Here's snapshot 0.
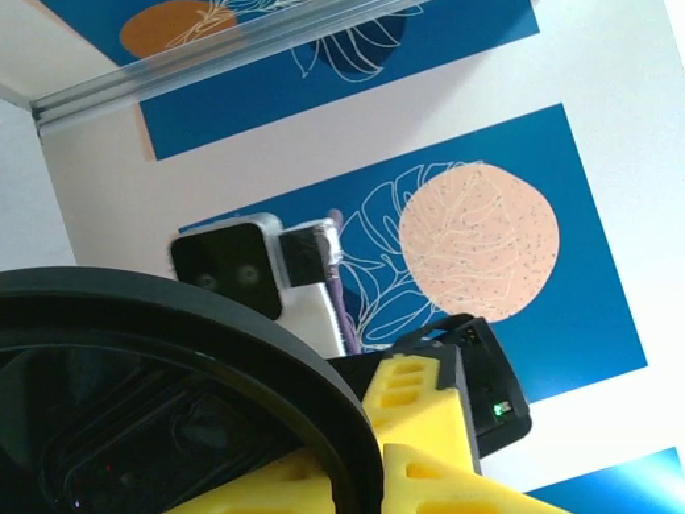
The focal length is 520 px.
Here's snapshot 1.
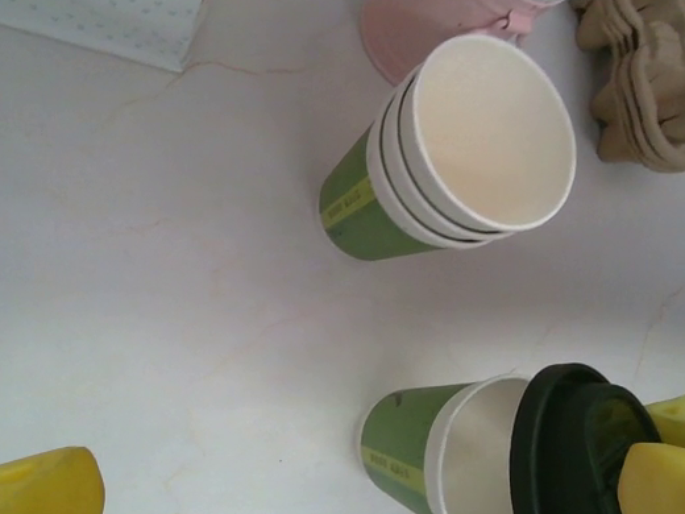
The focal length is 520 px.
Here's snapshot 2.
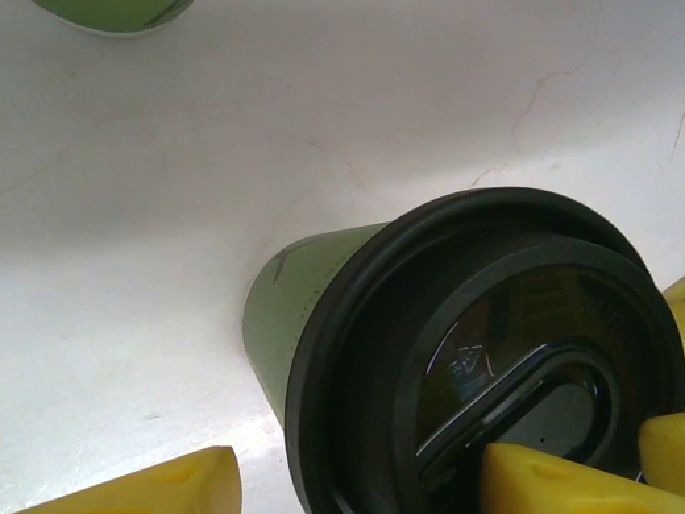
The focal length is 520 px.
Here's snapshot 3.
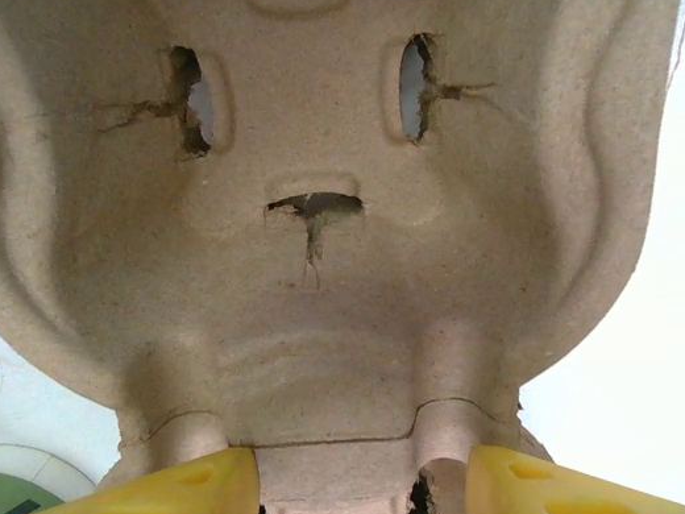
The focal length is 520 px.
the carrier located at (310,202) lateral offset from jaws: 11 mm left.
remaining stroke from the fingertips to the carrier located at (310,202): 42 mm.
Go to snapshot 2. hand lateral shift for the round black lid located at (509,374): 27 mm right.
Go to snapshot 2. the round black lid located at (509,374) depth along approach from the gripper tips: 7 mm.
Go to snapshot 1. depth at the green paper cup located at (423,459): 238 mm.
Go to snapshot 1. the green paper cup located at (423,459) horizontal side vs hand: Right.
